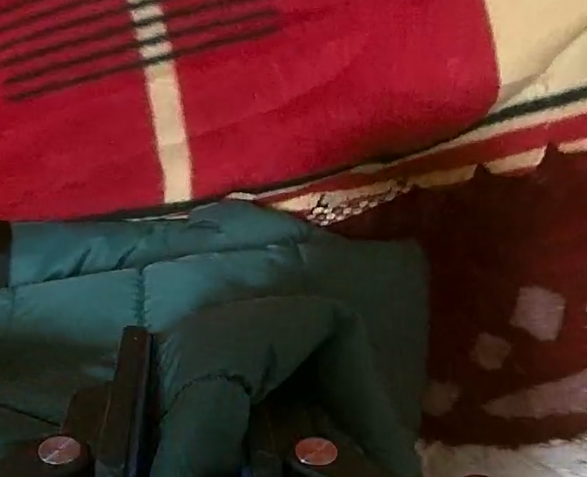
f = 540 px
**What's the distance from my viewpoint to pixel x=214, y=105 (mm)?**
Approx. 211mm.

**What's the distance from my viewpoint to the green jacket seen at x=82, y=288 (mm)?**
Approx. 177mm.

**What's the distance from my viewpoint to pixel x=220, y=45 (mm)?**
Approx. 201mm.

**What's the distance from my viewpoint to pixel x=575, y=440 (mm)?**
Approx. 177mm.

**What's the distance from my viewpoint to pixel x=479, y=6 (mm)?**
Approx. 196mm.

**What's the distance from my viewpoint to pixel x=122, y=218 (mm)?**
Approx. 229mm.

